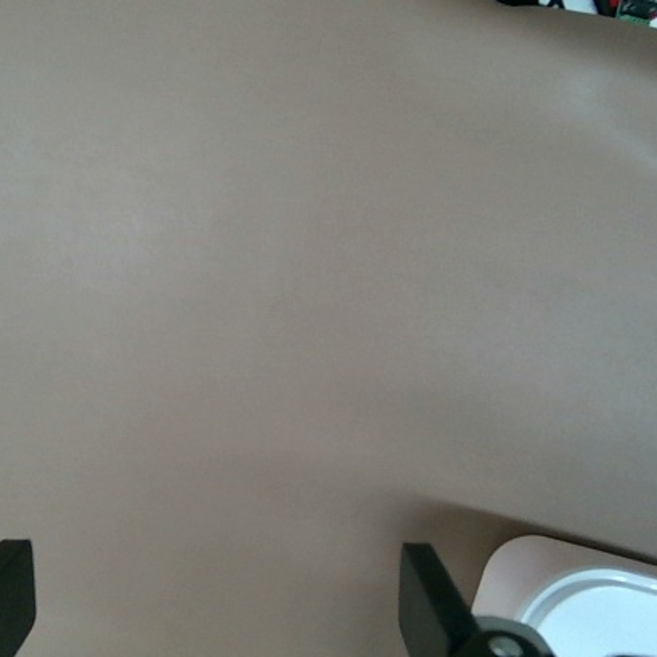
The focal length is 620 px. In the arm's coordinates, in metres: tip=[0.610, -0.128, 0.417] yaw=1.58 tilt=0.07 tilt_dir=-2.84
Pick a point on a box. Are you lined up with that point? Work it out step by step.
Box: pixel (638, 614)
Going straight down, the gripper lands at: (254, 397)
Offset right in the image ≈ 0.267 m
Offset up in the image ≈ -0.139 m
Image right, in the arm's axes = (cos(yaw), sin(yaw)) = (cos(1.58), sin(1.58)) = (-0.009, 1.000)
Image up, in the arm's axes = (-sin(yaw), cos(yaw)) = (-1.000, -0.009)
Move = offset right · image right + offset up · image up = 0.267 · (-0.009, 1.000) + (-0.139) · (-1.000, -0.009) = (0.137, 0.268) m
Goal = tip + move = (0.610, -0.128) + (0.137, 0.268) = (0.747, 0.140) m
Length of the move = √(0.137² + 0.268²) = 0.301 m
Lined up (within 0.02 m)? 0.301 ≥ 0.02, so no
